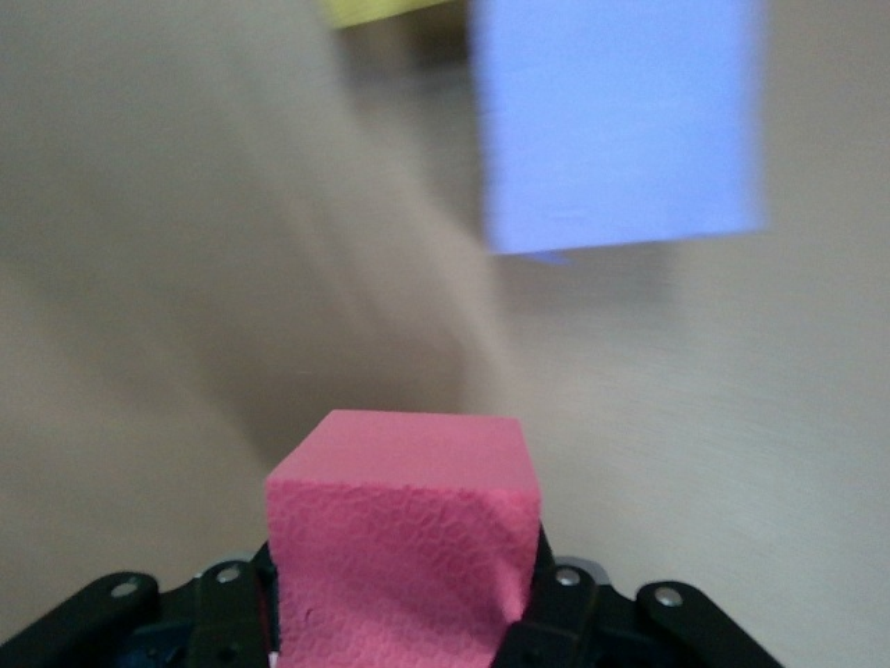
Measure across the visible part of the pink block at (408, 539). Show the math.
Actual size ≈ 5.8 cm
Edges: (270, 539), (536, 539)
Size in pixels = 536 - 270 = 266 px
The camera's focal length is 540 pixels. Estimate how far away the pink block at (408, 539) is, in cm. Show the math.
Distance = focal length * actual size / size in pixels = 540 * 5.8 / 266 = 11.8 cm
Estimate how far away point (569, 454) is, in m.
0.201
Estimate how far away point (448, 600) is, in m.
0.117
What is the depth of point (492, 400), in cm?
19.9
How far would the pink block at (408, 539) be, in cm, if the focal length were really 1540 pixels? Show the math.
Distance = focal length * actual size / size in pixels = 1540 * 5.8 / 266 = 33.6 cm
